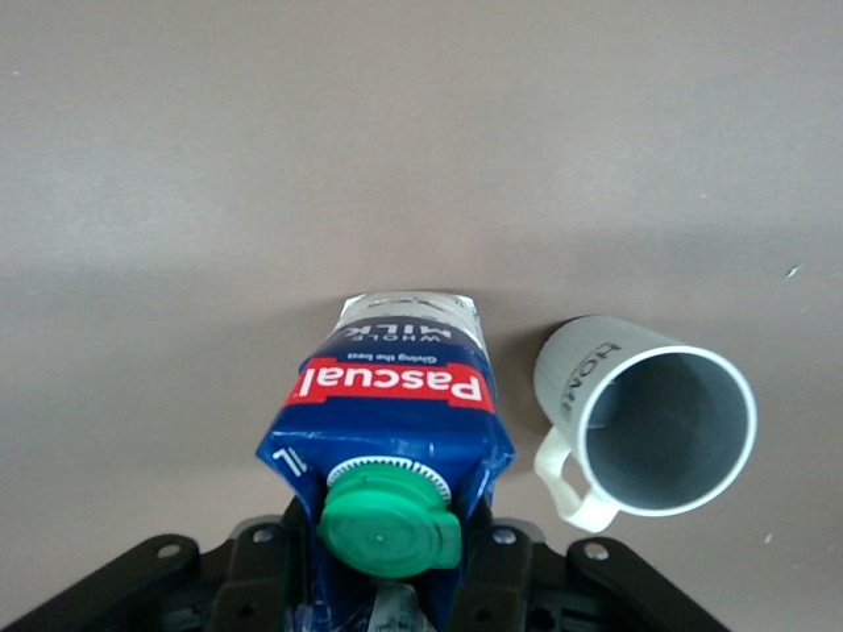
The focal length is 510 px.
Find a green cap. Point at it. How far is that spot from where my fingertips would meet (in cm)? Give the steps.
Where the fingertips would meet: pixel (393, 514), depth ≈ 16.4 cm
Green cap: pixel (387, 523), depth ≈ 11.7 cm
Ahead = object depth - fingertip depth = 11.7 - 16.4 = -4.7 cm
Right of the fingertips ≈ 0.2 cm
Down from the fingertips ≈ -1.6 cm
Total distance = √(ahead² + right² + down²) = √((-4.7)² + 0.2² + (-1.6)²) = 5.0 cm
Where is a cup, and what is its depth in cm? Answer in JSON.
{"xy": [653, 414], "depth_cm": 30.5}
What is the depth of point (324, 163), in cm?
29.4
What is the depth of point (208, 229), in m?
0.30
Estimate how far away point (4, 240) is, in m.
0.29
